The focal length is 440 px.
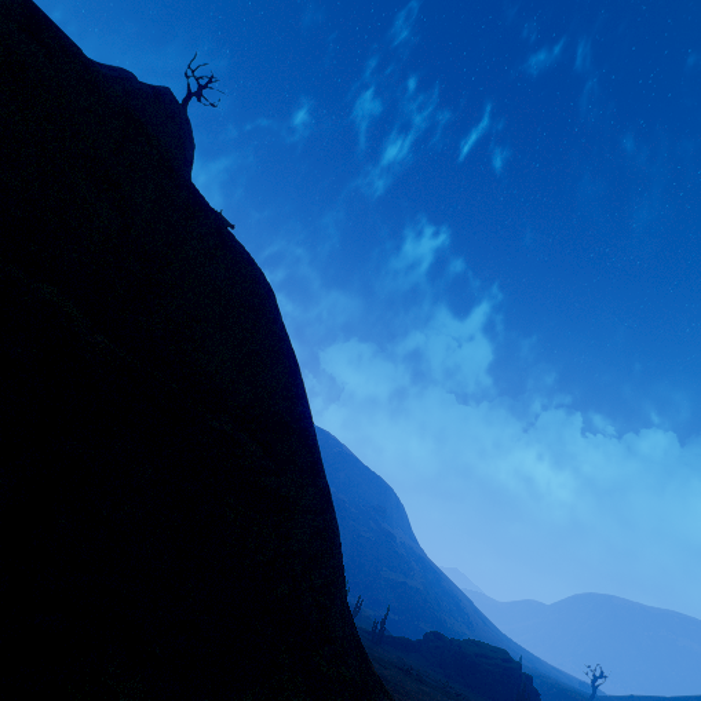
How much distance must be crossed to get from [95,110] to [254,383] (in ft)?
27.7

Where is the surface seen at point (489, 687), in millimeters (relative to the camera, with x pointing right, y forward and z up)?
(15730, 52242, -37853)

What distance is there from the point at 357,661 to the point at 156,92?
24284 millimetres

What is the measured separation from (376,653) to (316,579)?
36572 mm

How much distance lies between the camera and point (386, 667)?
3304 cm

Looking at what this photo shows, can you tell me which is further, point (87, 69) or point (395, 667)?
point (395, 667)

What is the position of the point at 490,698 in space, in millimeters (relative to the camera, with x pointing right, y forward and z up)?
(15656, 51568, -38530)

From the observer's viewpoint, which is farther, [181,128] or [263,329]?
[181,128]

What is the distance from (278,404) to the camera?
14240 millimetres

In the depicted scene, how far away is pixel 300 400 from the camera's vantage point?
15170mm

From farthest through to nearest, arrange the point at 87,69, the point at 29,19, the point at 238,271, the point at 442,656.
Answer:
the point at 442,656, the point at 238,271, the point at 87,69, the point at 29,19

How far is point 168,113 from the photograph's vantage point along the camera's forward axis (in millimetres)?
21619

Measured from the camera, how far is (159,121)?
20.6 meters

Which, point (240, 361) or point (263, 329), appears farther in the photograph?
point (263, 329)

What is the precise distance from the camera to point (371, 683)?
418 inches

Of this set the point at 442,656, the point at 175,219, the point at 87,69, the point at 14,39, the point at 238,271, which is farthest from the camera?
the point at 442,656

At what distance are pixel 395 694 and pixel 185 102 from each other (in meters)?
34.5

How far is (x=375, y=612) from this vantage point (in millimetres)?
82991

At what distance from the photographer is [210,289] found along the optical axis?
1409cm

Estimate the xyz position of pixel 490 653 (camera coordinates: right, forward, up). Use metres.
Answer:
(17.28, 56.54, -36.96)

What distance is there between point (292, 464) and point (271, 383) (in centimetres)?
300

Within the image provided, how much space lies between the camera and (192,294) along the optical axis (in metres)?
13.5

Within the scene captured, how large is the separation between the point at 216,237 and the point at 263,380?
18.1 feet
